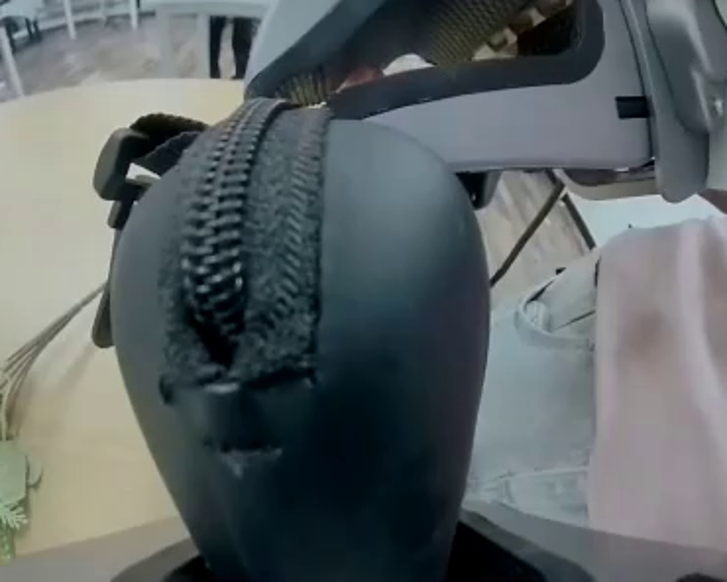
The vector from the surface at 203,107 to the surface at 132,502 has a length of 48 cm.
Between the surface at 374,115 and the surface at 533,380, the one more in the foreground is the surface at 374,115.
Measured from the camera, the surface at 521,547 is 5 cm away.
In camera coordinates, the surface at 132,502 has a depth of 13 cm.
